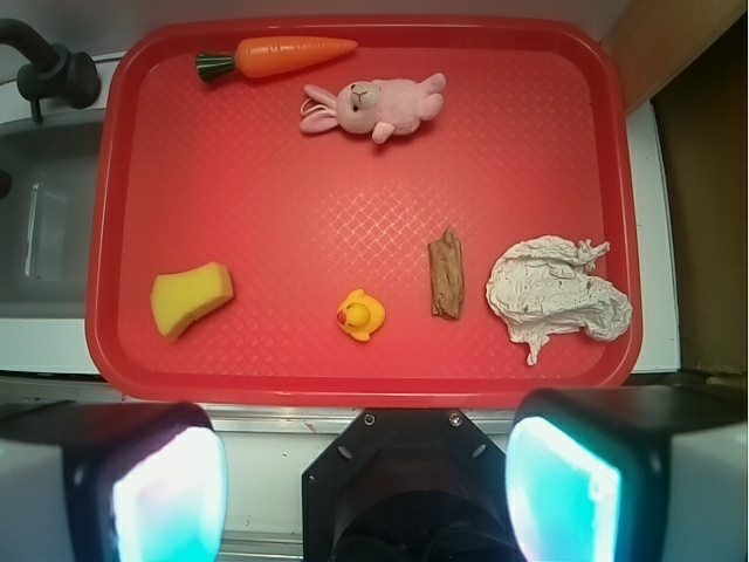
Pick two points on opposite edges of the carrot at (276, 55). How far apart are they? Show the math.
Actual span ≈ 13.8 cm
Opposite edges: (195, 66), (356, 46)
Apparent span = √((356 − 195)² + (66 − 46)²) = 162 px
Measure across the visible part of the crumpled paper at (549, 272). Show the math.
Actual span ≈ 7.5 cm
Opposite edges: (539, 237), (568, 333)
Apparent span = √((568 − 539)² + (333 − 237)²) = 100 px
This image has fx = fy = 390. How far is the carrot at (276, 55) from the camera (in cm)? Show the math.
Depth = focal length × actual span / apparent span = 390 × 13.8 / 162 = 33.2 cm
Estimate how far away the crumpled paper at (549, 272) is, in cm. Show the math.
Depth = focal length × actual span / apparent span = 390 × 7.5 / 100 = 29.2 cm
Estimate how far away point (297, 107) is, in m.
0.326
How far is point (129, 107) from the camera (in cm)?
32.7
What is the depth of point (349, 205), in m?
0.315
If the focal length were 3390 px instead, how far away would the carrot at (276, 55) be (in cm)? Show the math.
Depth = focal length × actual span / apparent span = 3390 × 13.8 / 162 = 288.8 cm
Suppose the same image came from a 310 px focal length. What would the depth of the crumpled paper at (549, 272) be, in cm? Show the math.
Depth = focal length × actual span / apparent span = 310 × 7.5 / 100 = 23.2 cm
